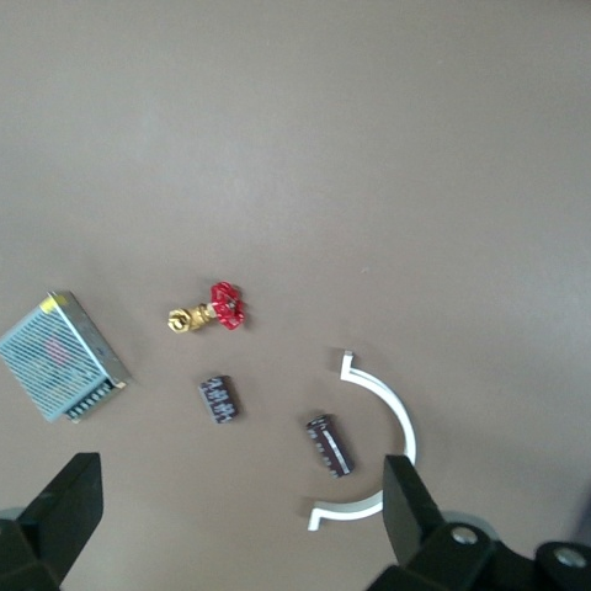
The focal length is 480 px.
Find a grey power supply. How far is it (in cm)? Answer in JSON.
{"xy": [59, 357], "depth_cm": 53.9}
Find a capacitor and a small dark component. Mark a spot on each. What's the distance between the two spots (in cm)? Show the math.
Capacitor: pixel (329, 446), depth ~ 50.0 cm
Small dark component: pixel (221, 399), depth ~ 51.7 cm
Offset across the image ~ 12.4 cm
Depth offset = 51.7 - 50.0 = 1.7 cm
Straight-line distance = sqrt(offset across the image**2 + depth offset**2) = sqrt(12.4**2 + 1.7**2) = 12.5 cm
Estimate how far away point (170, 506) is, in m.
0.570
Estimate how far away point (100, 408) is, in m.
0.574
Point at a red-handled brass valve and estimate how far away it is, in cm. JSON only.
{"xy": [222, 309], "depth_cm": 48.7}
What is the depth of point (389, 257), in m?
0.496
